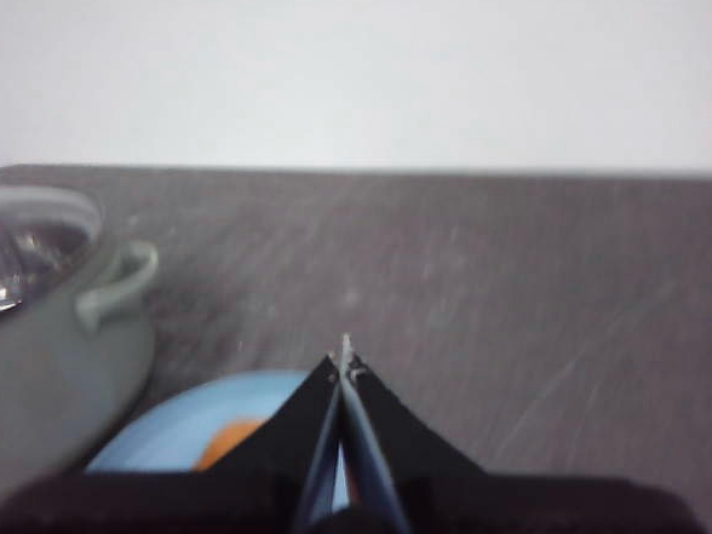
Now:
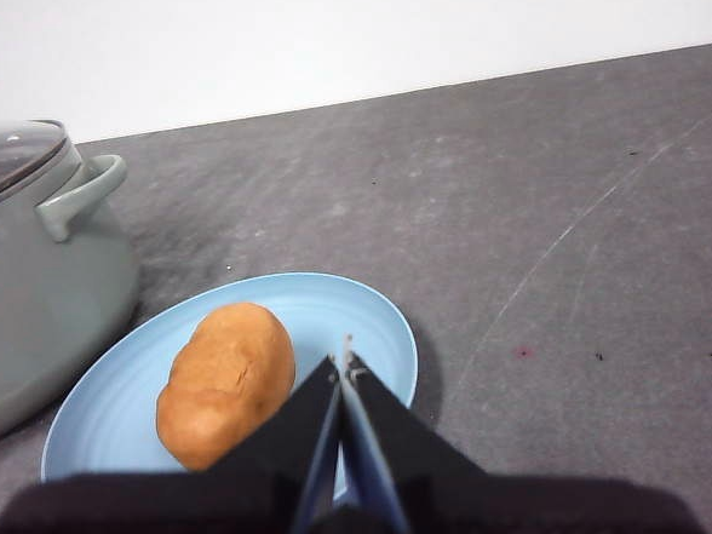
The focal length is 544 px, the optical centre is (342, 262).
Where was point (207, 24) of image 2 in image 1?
[244, 79]
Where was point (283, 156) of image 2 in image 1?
[302, 223]
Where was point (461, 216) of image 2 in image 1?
[470, 327]
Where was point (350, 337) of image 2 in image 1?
hidden
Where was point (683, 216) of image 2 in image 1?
[681, 369]
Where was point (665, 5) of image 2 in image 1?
[683, 132]
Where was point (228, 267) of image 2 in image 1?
[239, 343]
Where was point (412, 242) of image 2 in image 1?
[421, 349]
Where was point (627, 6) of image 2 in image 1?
[647, 128]
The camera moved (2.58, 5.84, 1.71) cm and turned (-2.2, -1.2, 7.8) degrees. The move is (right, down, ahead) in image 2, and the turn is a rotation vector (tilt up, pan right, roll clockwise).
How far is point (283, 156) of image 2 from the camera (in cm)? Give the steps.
Same point in image 1: (302, 223)
Lens distortion: small
Corrected for the turn = (302, 223) rotated by (2.2, 1.2, -7.8) degrees = (307, 207)
Disparity in y = 207 − 156 = 51 px
Pixels from centre = 207 − 262 = -55 px
Depth = (focal length × move down − pixels from centre × move ahead) ÷ disparity = (544 × 5.84 − (-55) × 1.71) ÷ 51 = (3176.96 − (-94.05)) ÷ 51 = 3271.01 ÷ 51 = 64.1 cm
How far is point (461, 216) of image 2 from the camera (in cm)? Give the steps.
Same point in image 1: (470, 327)
Lens distortion: small
Corrected for the turn = (470, 327) rotated by (2.2, 1.2, -7.8) degrees = (488, 287)
Disparity in y = 287 − 216 = 71 px
Pixels from centre = 287 − 262 = 25 px
Depth = (focal length × move down − pixels from centre × move ahead) ÷ disparity = (544 × 5.84 − 25 × 1.71) ÷ 71 = (3176.96 − 42.75) ÷ 71 = 3134.21 ÷ 71 = 44.1 cm
